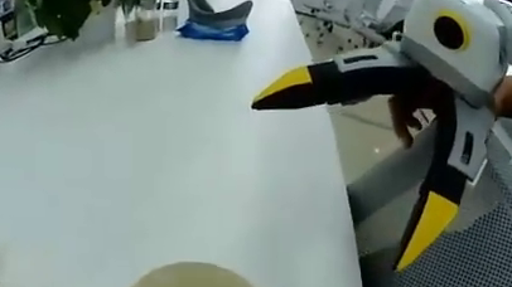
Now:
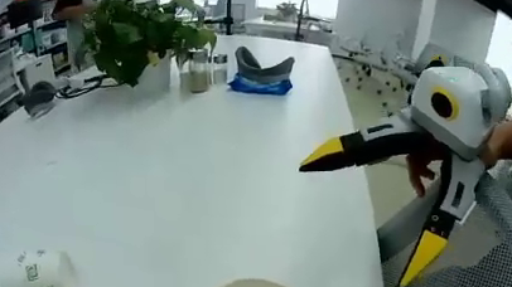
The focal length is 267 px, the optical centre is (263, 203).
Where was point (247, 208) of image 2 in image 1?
[190, 165]
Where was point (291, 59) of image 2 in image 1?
[249, 3]
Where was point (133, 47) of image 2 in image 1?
out of view
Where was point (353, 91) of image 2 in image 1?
[314, 45]
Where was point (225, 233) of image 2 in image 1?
[161, 197]
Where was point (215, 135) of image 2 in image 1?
[157, 83]
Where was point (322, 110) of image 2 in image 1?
[281, 56]
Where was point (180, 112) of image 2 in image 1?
[126, 63]
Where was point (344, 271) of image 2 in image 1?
[311, 241]
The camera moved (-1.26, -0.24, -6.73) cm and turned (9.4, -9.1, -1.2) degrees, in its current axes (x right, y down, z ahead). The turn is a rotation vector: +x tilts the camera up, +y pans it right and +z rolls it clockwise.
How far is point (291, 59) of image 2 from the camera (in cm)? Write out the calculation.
Same point in image 1: (249, 3)
Lens distortion: too large to triangulate
Depth by eye: about 66.4 cm
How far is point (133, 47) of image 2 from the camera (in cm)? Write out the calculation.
Same point in image 1: out of view, so can't triangulate
Depth by eye: about 51.4 cm
